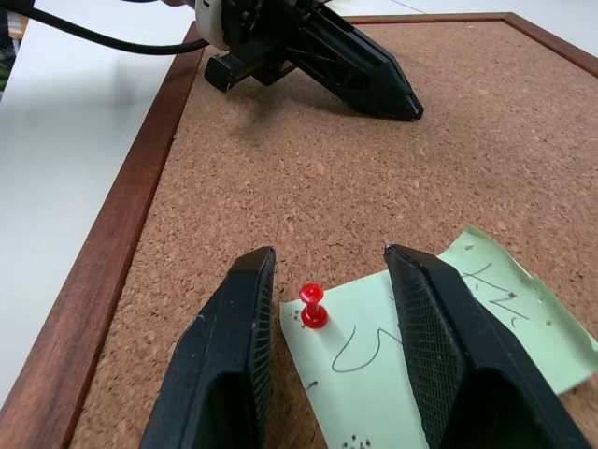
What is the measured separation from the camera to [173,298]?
112 millimetres

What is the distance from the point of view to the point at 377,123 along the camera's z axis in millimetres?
189

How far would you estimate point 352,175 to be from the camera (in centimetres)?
15.7

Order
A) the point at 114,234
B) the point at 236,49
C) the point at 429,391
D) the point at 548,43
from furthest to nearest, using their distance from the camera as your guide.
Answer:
the point at 548,43
the point at 236,49
the point at 114,234
the point at 429,391

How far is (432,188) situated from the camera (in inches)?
5.94

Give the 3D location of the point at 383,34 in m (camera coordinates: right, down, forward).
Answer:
(0.074, -0.156, 0.297)

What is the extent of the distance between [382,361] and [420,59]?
0.753 ft

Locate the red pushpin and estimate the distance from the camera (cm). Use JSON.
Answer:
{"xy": [312, 305], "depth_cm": 10.0}

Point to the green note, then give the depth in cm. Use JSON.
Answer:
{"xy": [381, 367], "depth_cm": 9.7}

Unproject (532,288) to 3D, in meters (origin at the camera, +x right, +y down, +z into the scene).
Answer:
(0.075, 0.020, 0.113)

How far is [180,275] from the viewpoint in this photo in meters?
0.119

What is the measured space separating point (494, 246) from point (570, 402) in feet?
0.169

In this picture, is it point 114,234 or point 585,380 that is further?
point 114,234

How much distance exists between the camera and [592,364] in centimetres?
9.7

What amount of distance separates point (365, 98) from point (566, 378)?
0.145 metres

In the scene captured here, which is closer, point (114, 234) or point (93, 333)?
point (93, 333)

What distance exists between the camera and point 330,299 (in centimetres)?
11.2

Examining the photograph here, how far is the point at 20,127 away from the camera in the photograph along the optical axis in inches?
8.27

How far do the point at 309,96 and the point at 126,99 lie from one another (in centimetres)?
11.6
